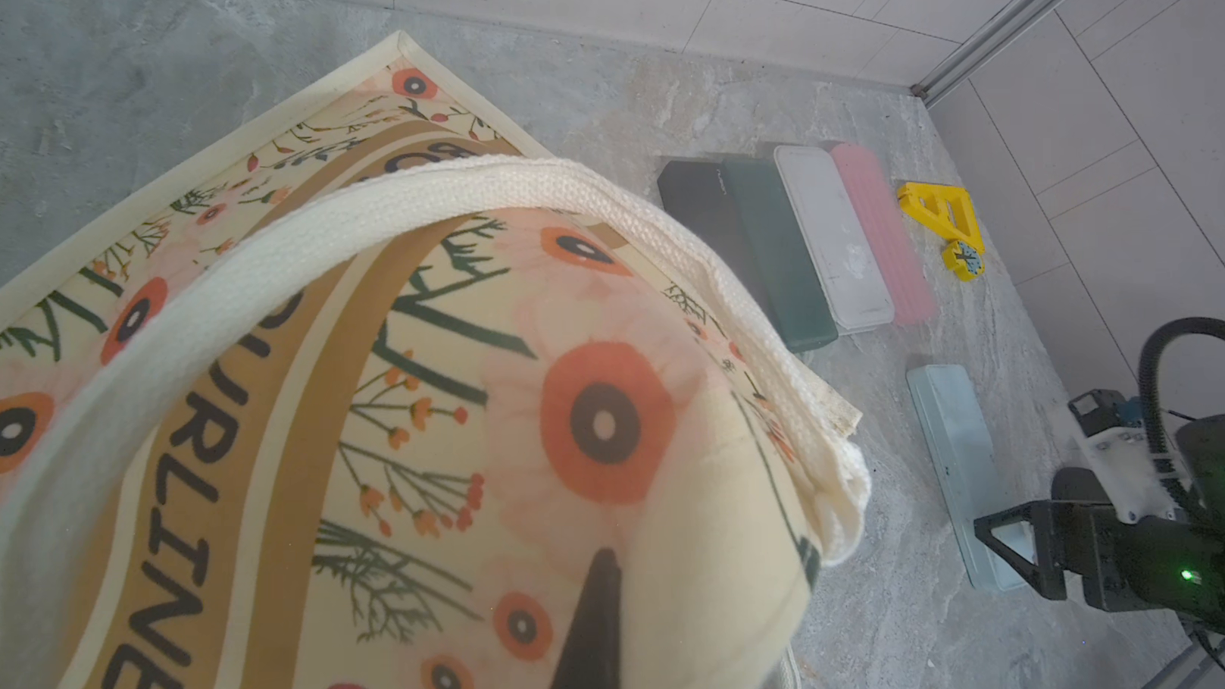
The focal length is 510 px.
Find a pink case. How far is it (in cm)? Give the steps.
Pixel: (861, 172)
Edge pixels: (851, 143), (918, 322)
Size in pixels = sqrt((918 - 851)**2 + (322 - 143)**2) = 191 px
True size ~ 21.8 cm
Depth = focal length * true size / size in pixels = 510 * 21.8 / 191 = 58.2 cm
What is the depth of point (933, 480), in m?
0.497
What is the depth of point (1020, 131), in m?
0.718
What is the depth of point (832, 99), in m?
0.692
